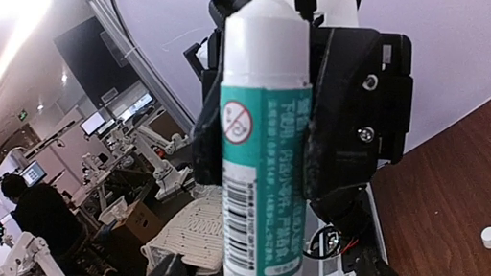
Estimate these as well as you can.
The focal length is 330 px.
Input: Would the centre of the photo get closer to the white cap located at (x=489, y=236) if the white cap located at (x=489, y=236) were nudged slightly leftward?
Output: yes
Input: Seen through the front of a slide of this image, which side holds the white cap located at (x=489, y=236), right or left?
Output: right
